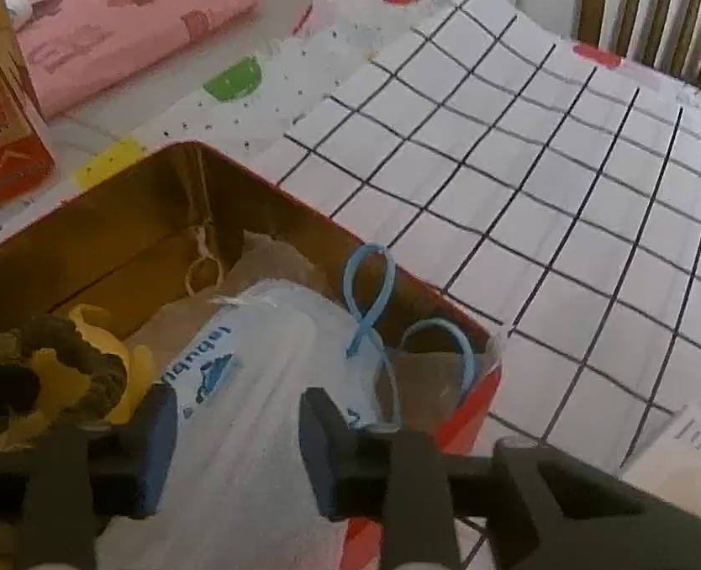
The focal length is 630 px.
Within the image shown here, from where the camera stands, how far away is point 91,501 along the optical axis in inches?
2.72

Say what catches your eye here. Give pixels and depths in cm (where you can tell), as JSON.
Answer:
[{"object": "hair tie", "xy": [77, 354]}, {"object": "tin", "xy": [103, 262], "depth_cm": 29.1}, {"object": "white bag", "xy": [254, 354]}]

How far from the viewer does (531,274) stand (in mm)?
323

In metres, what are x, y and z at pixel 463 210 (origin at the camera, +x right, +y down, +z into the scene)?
(0.065, -0.042, 0.353)

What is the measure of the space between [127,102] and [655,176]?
37.7 cm

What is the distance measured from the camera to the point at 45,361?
0.20 meters

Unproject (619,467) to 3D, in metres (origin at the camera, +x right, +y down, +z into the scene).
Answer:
(0.120, 0.079, 0.248)

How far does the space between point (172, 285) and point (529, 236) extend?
0.643 ft

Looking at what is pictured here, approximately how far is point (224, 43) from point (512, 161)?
0.26 m

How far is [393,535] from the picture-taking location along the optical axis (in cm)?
6.8

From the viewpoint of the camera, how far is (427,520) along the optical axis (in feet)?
0.24

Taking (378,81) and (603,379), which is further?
(378,81)

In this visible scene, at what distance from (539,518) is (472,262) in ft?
0.86

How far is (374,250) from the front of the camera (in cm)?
23.7

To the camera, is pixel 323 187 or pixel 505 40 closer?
pixel 323 187

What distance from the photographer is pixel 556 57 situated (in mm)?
467

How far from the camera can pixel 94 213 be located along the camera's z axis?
0.27 meters
